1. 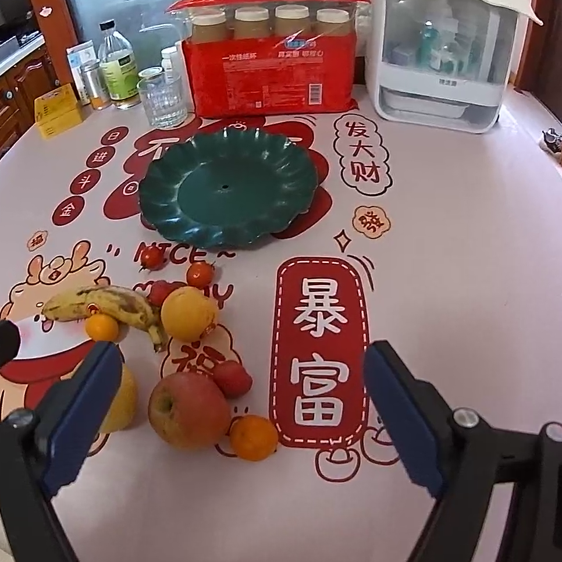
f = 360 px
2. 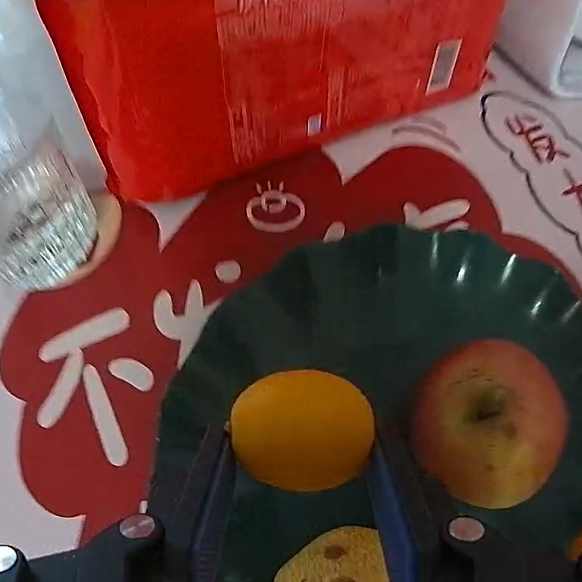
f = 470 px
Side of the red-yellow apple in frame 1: left.
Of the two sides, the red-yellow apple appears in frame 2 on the right.
